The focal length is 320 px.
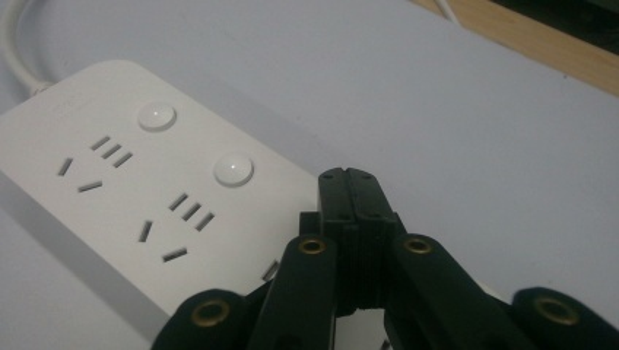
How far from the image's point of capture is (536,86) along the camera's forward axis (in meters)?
0.220

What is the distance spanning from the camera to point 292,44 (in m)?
0.215

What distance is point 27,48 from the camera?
0.187 m

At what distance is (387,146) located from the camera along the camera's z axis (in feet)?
0.582

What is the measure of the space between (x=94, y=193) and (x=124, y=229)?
0.019m

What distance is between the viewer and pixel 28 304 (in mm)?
118

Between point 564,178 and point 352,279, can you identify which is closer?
point 352,279

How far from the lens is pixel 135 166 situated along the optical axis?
119 millimetres

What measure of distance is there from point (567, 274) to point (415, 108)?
114mm

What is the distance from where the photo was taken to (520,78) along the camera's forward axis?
22.2 cm

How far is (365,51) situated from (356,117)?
0.206ft

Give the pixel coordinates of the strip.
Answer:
(133, 197)

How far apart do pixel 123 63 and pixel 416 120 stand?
0.158 metres

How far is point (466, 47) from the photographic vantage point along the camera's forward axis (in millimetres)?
235

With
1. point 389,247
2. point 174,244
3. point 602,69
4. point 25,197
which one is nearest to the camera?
point 389,247

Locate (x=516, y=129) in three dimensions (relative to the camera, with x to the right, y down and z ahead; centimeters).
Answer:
(12.8, -2.8, 19.5)

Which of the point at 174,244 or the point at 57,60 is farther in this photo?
the point at 57,60

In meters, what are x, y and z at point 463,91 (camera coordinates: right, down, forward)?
(0.102, -0.055, 0.209)
